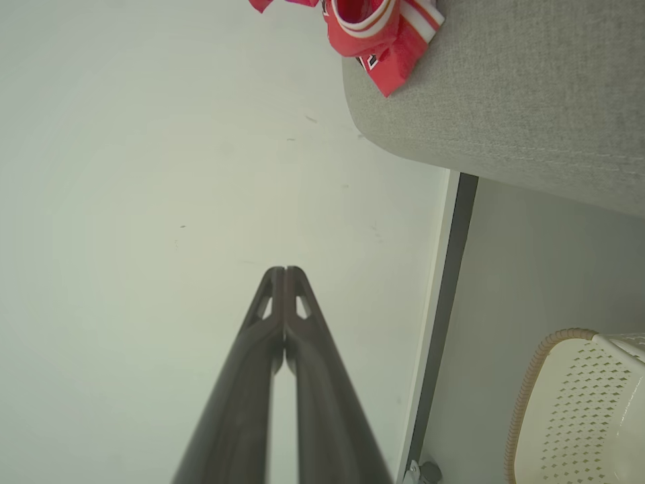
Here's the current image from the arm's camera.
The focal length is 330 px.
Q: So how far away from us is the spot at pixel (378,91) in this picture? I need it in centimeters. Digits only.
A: 32.1
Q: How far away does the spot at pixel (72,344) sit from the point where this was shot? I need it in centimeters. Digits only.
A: 64.3
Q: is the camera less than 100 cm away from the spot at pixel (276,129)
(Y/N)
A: Y.
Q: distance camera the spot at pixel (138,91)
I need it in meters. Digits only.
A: 0.515
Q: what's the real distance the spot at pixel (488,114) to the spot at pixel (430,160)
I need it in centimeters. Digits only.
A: 13.4
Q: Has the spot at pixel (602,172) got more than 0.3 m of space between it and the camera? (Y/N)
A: N.
